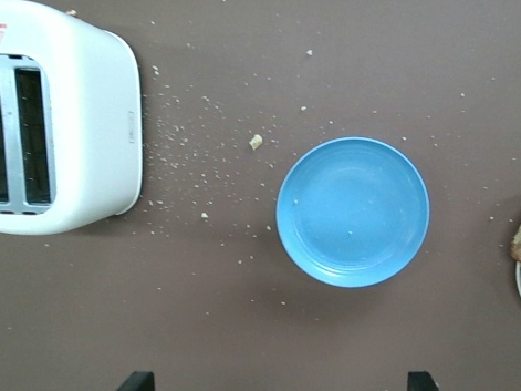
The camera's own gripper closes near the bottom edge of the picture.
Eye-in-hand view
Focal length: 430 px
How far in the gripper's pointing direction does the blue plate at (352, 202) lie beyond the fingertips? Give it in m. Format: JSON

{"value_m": 0.412}

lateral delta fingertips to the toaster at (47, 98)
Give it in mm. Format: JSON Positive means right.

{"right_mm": -235}

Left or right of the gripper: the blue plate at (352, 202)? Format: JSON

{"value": "right"}

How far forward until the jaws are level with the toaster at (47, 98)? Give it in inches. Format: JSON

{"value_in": 9.6}

